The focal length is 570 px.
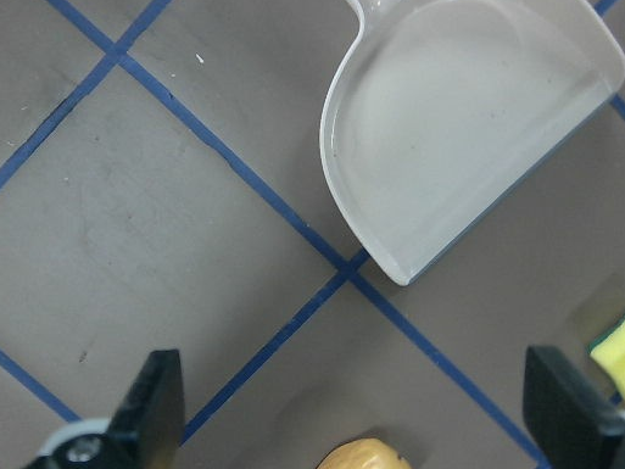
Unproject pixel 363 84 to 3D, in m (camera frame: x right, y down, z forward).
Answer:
(0.038, -0.112, 0.423)

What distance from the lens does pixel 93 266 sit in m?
0.440

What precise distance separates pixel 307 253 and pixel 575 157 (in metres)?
0.221

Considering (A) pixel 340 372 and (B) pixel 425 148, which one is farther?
(A) pixel 340 372

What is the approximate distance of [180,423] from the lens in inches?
5.67

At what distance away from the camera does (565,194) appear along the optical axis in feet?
1.459

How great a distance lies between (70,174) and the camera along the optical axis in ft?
1.403

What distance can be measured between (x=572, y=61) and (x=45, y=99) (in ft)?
1.293

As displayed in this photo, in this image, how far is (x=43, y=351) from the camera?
0.450 metres

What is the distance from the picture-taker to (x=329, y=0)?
0.414m

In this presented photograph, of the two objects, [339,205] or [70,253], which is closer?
[339,205]

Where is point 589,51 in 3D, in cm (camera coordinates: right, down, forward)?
(20.8, -13.7, 42.3)

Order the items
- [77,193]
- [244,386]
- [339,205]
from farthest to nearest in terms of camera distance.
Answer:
[244,386] > [77,193] > [339,205]

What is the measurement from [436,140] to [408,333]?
15.4cm

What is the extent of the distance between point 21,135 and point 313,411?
310 millimetres

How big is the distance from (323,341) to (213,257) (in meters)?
0.110

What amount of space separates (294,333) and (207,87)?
0.661 feet

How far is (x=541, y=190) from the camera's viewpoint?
44.3 cm

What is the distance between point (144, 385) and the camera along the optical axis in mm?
123

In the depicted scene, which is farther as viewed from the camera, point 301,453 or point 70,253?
point 301,453

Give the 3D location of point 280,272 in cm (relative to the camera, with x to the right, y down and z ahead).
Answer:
(-2.5, 2.9, 44.7)

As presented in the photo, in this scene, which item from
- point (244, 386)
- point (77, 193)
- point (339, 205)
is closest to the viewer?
point (339, 205)

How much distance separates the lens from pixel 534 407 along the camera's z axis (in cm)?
13.9
